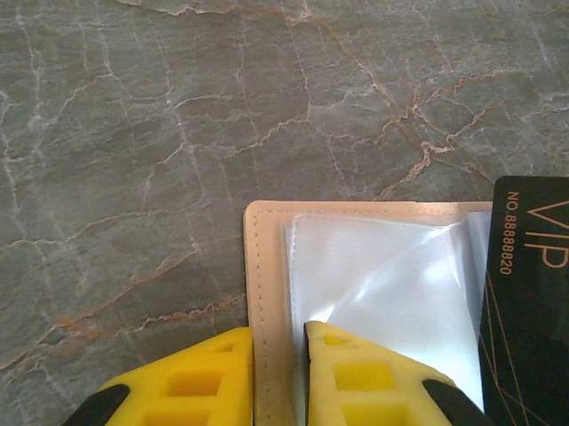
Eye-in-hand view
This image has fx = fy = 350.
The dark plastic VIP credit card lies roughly 2.7 in from the fingertips.
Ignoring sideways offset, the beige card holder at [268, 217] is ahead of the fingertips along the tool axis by 1.0 in.
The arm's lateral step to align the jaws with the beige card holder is 0.2 in to the left.
